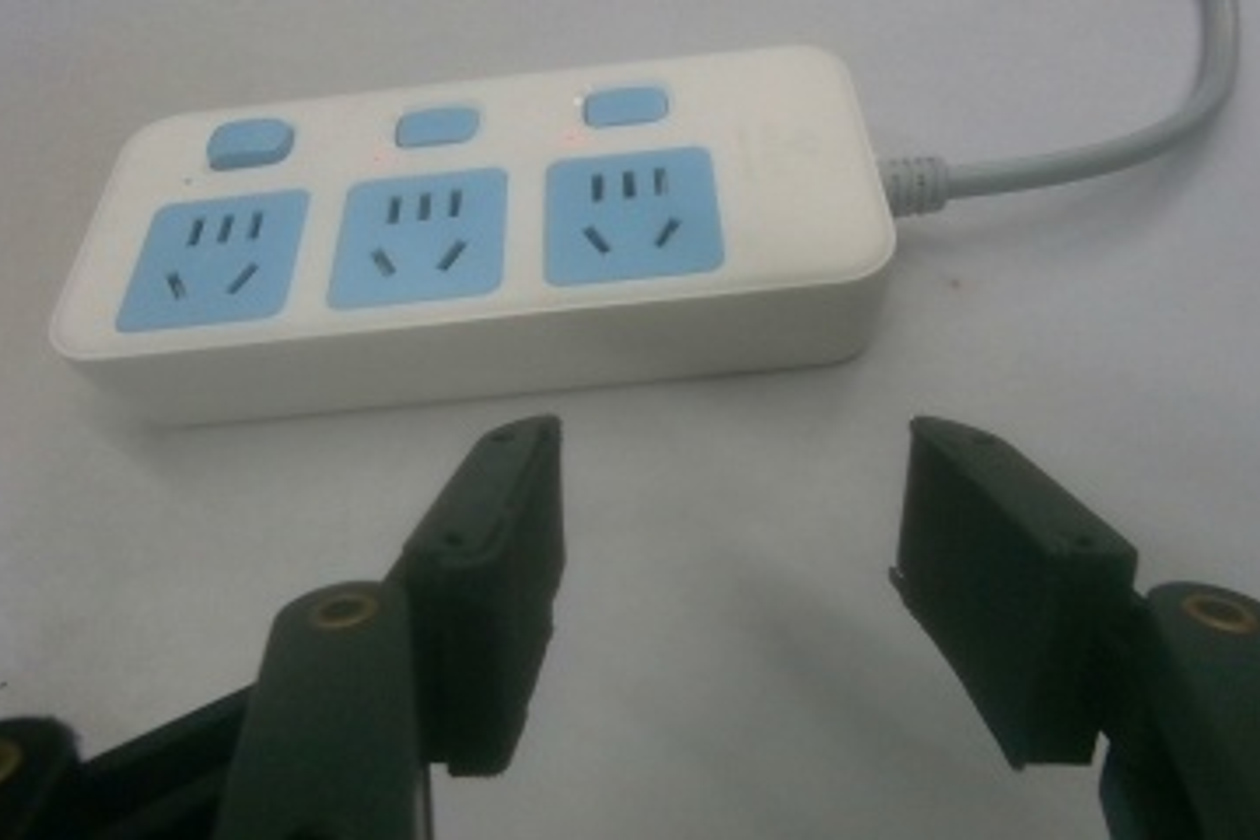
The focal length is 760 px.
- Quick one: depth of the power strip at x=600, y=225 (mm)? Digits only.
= 149
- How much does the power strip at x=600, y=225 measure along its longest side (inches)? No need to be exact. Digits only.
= 6
